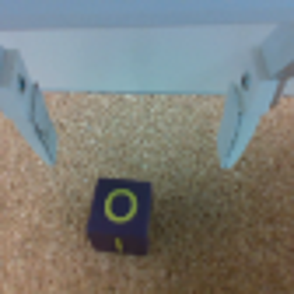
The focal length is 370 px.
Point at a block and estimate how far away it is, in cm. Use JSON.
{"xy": [117, 222], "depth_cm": 20.9}
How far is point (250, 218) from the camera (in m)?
0.245
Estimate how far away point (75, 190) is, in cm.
25.8
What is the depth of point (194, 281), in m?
0.223
